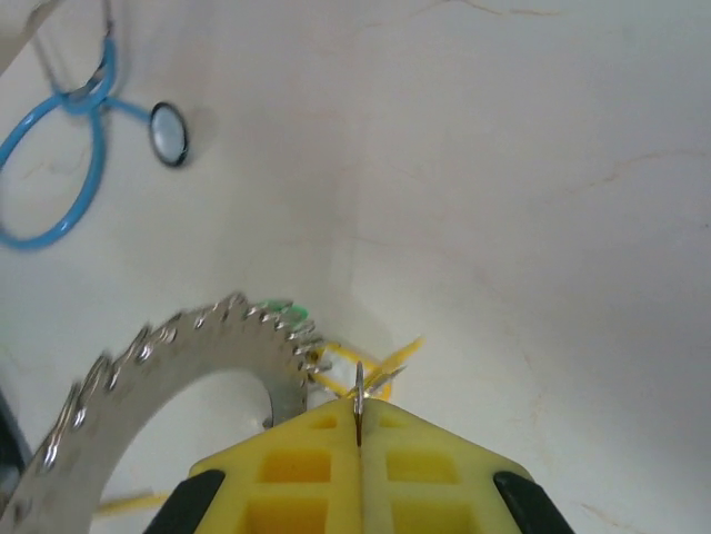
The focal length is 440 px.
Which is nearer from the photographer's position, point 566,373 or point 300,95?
point 566,373

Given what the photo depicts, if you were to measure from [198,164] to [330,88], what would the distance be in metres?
0.11

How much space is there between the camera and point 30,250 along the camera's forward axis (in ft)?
1.17

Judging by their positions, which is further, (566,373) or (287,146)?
(287,146)

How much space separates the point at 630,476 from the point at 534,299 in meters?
0.08

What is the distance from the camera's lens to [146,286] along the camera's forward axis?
11.83 inches

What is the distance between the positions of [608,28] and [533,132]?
0.07m

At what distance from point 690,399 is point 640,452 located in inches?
1.16

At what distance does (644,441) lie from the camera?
0.18 meters

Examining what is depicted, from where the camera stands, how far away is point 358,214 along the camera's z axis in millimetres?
257

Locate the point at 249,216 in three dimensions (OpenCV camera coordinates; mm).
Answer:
(-68, -33, 285)

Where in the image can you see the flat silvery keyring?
[189, 345]

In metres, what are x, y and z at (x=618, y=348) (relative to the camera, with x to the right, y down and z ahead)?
(0.117, 0.036, 0.191)

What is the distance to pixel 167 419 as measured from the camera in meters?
0.26

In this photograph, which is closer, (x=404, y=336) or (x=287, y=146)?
(x=404, y=336)

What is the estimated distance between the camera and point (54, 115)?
399 millimetres

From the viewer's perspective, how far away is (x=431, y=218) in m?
0.24

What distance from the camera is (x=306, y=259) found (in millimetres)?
261
